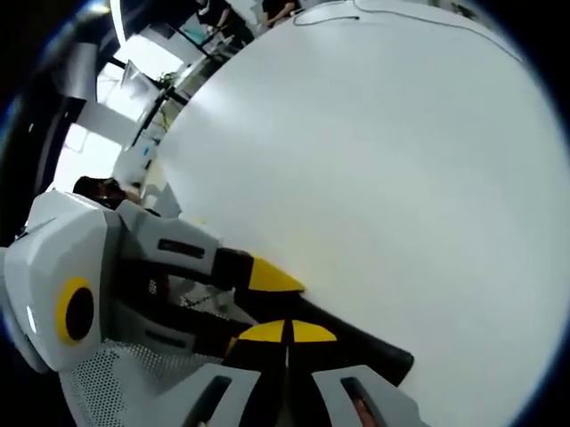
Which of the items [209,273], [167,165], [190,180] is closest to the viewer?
[209,273]

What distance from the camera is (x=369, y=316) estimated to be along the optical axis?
0.11 meters

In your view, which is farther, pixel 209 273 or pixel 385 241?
pixel 385 241

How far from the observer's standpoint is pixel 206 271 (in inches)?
3.68

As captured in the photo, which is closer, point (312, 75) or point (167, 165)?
point (312, 75)

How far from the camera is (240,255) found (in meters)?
0.10

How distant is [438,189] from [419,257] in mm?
54

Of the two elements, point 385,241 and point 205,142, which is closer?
point 385,241

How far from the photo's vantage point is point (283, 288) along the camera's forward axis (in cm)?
11.7

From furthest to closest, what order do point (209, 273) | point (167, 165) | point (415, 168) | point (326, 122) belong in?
point (167, 165), point (326, 122), point (415, 168), point (209, 273)

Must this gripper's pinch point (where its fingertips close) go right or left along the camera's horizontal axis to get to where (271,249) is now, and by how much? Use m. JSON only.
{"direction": "left", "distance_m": 0.023}

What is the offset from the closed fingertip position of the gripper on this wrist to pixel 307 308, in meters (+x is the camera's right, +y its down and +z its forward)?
(0.005, 0.002, 0.000)

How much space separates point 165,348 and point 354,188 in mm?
177

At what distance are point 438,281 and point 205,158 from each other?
33.1cm

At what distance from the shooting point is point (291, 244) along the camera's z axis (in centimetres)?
15.4

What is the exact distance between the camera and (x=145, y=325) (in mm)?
79

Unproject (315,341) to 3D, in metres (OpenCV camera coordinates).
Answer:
(0.014, 0.052, 0.076)

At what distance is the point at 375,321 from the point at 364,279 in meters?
0.03

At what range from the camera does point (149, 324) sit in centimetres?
8.0

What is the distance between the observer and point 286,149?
0.608ft

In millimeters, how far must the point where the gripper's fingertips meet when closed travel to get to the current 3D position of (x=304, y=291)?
13

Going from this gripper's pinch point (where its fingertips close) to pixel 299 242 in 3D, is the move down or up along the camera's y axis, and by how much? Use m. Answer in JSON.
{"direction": "up", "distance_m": 0.045}

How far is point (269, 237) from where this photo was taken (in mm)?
167

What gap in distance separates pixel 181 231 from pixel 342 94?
0.698 ft

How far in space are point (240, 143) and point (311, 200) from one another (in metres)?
0.15

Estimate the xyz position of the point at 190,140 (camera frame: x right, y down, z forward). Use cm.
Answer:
(-20.8, -19.5, 34.1)

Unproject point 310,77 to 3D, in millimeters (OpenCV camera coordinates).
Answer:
(37, -221, 205)
